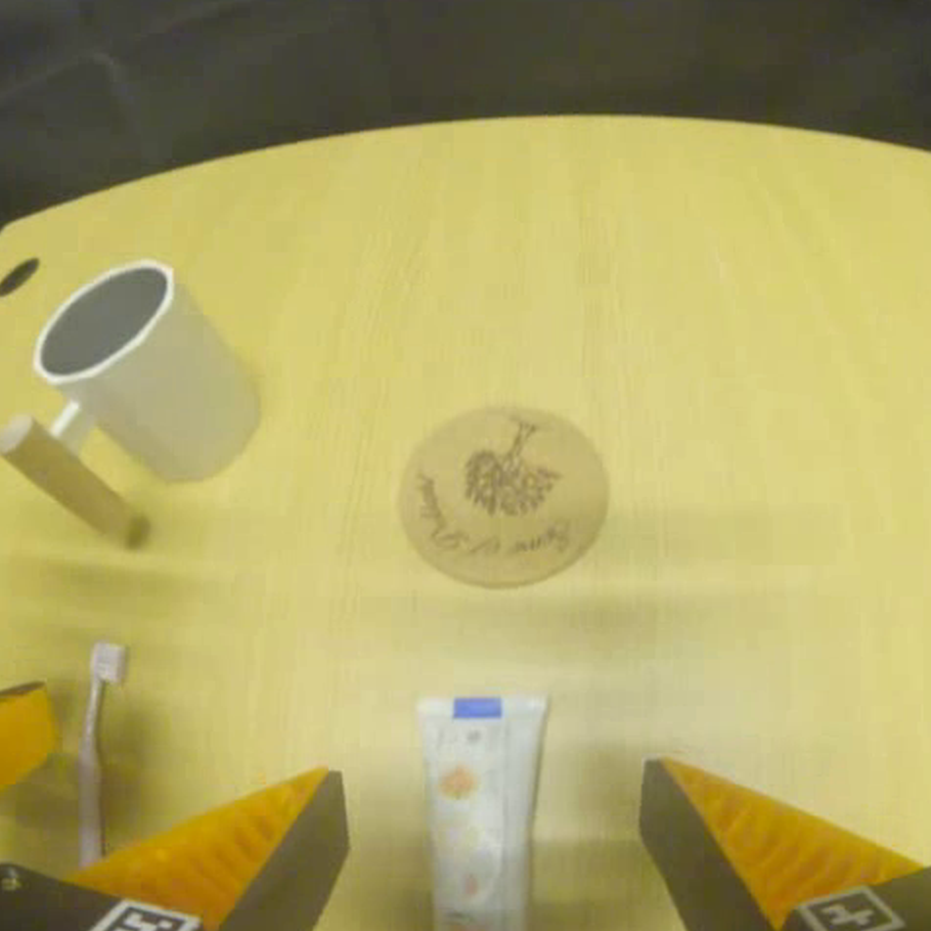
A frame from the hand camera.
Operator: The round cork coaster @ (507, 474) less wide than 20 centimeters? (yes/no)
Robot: Yes
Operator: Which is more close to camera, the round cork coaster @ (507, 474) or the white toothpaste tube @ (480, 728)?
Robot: white toothpaste tube
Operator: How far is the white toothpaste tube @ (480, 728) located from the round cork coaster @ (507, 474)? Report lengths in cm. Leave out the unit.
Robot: 12.5
